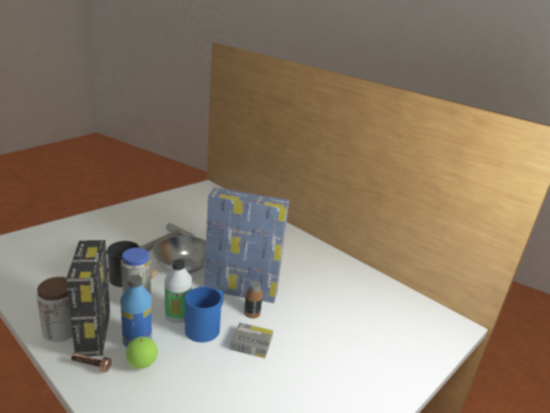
Prompt: Does pixel (249, 229) lie beyond 300 cm of the camera? (Y/N)
Response: N

Prompt: Please tell me the depth of pixel (396, 345) as seen from the camera. (in centimeters) Just the number.
Response: 117.4

Prompt: How far is the mug near (203, 319) from me, looking through this camera, in centimeters? Just the number.
Response: 108.2

